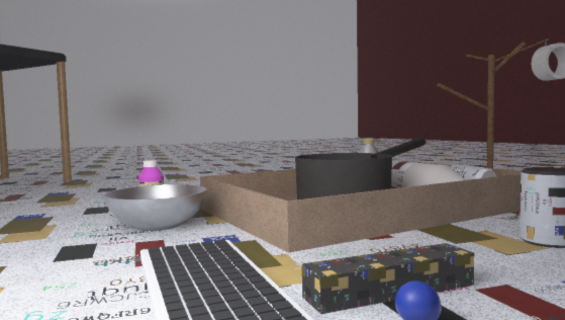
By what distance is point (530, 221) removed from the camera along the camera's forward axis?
65.1 cm

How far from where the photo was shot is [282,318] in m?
0.388

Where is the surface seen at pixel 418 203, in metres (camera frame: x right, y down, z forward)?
(0.235, 0.074, 0.757)

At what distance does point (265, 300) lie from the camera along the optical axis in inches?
16.60

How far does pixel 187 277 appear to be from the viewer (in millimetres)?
488

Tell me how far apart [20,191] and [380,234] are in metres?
1.151

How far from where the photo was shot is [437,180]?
92.1 cm

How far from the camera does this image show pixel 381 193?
0.714 metres

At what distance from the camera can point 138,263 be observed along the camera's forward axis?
597 mm

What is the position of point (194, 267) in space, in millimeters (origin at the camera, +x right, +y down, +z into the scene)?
(-106, 130, 524)

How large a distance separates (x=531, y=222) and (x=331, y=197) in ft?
0.966

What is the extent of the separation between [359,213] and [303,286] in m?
0.257

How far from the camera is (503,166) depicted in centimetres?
175.3

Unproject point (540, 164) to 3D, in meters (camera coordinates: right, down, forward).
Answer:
(1.051, 0.019, 1.799)

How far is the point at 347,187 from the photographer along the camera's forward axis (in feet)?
2.696
